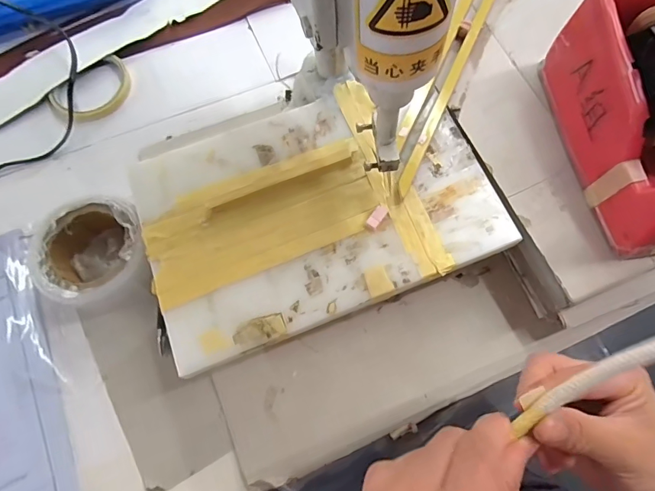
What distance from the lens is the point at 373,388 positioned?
0.387 m

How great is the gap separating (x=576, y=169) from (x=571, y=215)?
0.043 m

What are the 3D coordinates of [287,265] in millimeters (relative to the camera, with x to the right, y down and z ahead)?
(-33, 16, 365)

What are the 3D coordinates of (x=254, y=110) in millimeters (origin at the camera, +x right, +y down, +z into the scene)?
(-80, -151, 491)

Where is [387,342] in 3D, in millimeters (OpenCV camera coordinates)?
(56, 89, 395)

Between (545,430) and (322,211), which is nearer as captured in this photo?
(545,430)

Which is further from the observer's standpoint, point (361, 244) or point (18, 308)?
point (18, 308)

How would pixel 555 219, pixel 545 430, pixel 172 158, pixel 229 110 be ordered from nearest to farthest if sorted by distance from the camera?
pixel 545 430
pixel 555 219
pixel 172 158
pixel 229 110

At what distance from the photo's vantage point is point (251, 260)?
0.367m

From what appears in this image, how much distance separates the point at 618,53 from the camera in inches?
12.15

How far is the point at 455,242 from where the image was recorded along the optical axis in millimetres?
360

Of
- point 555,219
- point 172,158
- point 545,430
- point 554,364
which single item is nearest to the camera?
point 545,430

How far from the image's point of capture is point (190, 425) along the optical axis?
383mm

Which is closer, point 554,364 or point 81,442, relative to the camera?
point 554,364

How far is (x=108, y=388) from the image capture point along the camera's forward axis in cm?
39.9

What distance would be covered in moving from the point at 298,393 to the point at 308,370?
0.022 m

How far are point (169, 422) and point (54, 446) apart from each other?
96 millimetres

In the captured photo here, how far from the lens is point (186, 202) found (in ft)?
1.264

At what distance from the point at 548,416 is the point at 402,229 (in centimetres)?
18.4

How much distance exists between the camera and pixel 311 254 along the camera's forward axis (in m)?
0.367

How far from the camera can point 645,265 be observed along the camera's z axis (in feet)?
1.120

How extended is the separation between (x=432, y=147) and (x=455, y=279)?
0.128 m

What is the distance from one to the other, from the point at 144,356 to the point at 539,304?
0.363 m
